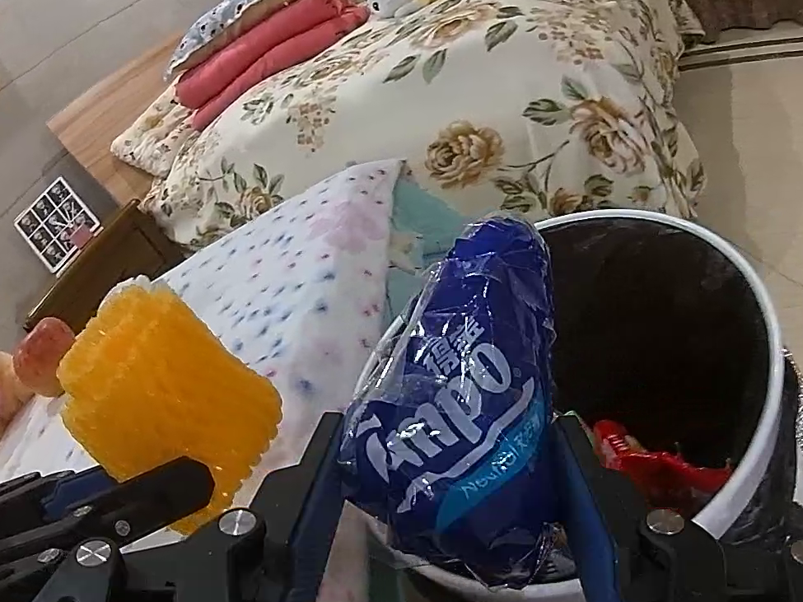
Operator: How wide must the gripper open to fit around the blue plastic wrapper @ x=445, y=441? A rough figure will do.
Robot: 45 mm
